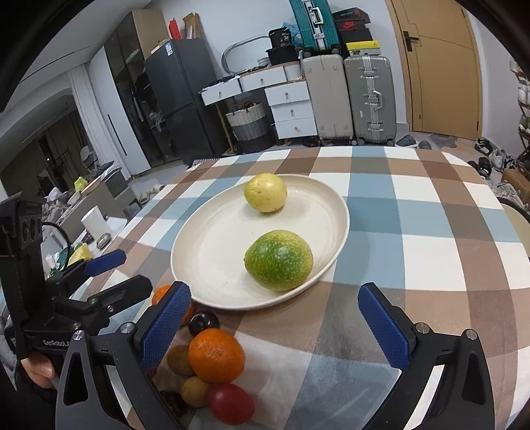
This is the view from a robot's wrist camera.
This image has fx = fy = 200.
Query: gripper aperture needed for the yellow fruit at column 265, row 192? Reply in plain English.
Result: It's about 52 mm across.
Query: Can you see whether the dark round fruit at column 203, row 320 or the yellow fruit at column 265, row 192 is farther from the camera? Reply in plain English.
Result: The yellow fruit, it's more distant.
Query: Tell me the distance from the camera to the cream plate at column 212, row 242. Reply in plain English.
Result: It's 255 mm away.
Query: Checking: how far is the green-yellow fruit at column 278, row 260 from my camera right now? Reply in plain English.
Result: Maybe 150 mm.
